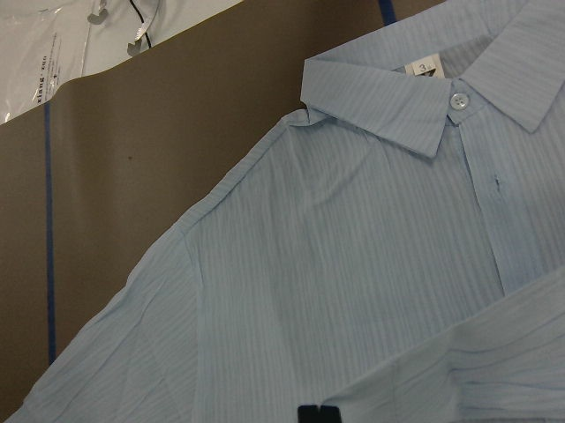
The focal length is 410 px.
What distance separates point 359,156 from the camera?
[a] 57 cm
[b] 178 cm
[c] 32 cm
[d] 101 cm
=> [c] 32 cm
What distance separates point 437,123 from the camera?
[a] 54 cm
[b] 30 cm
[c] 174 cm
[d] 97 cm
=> [b] 30 cm
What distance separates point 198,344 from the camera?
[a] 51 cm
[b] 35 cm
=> [b] 35 cm
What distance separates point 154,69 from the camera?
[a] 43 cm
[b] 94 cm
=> [a] 43 cm
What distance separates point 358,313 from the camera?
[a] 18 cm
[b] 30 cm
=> [b] 30 cm
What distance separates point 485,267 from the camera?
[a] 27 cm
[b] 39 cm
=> [a] 27 cm
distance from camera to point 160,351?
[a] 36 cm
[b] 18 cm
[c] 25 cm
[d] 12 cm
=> [a] 36 cm
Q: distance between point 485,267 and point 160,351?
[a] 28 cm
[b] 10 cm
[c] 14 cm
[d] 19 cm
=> [a] 28 cm
